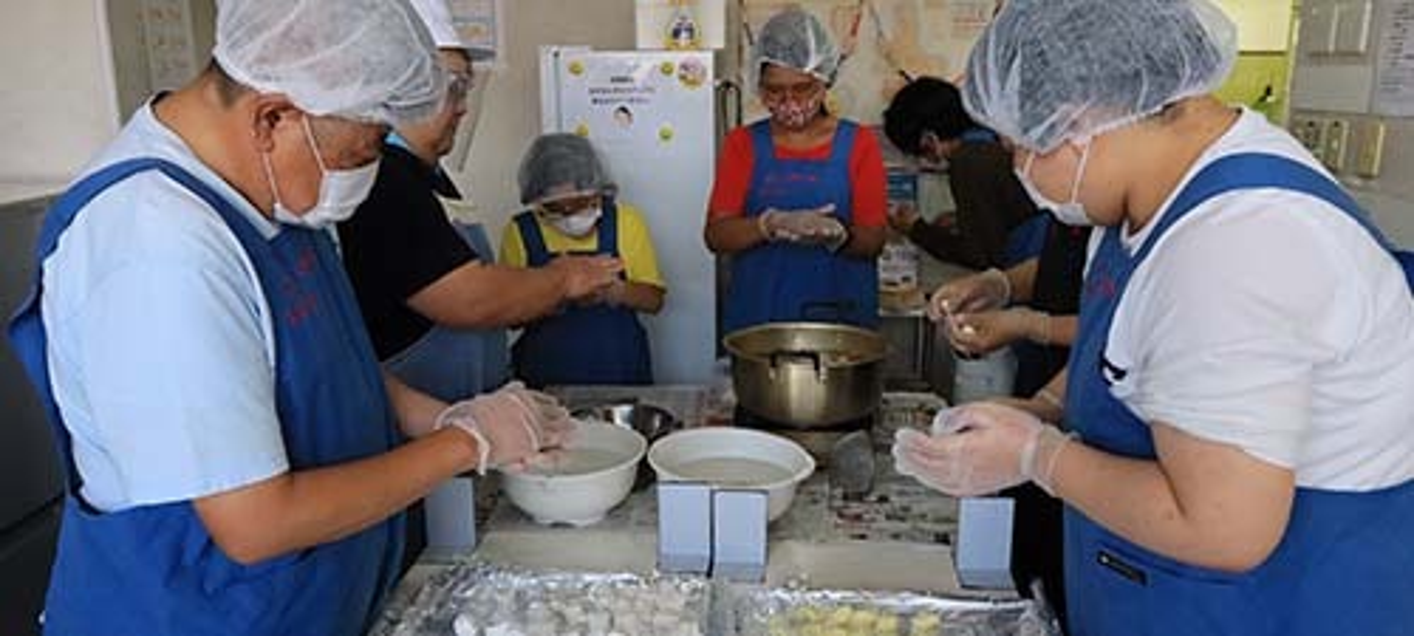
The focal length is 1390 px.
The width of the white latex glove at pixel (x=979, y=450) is 0.1 meters.
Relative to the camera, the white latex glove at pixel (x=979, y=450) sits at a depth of 1.7 meters.
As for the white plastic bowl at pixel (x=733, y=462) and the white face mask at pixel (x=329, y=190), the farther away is the white plastic bowl.
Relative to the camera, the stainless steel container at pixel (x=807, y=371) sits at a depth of 2.2 meters.
